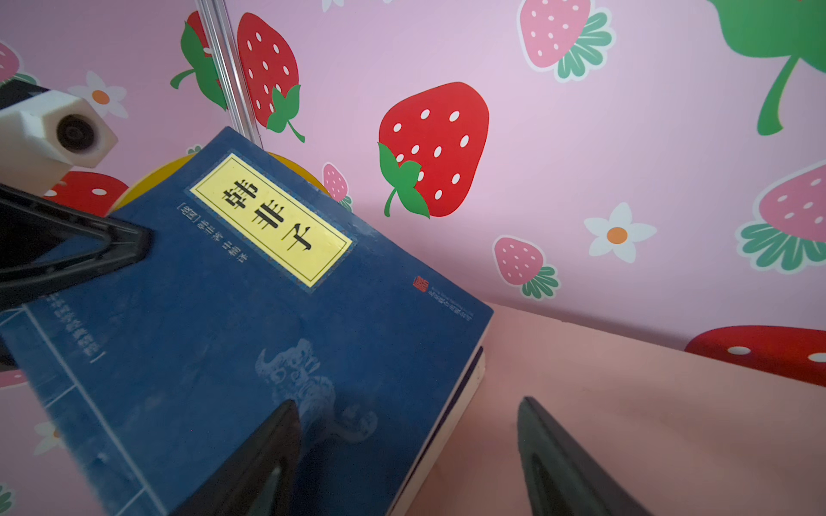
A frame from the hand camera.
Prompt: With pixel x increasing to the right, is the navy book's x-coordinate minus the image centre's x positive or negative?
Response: Negative

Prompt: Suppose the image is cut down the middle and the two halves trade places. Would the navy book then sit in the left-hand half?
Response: No

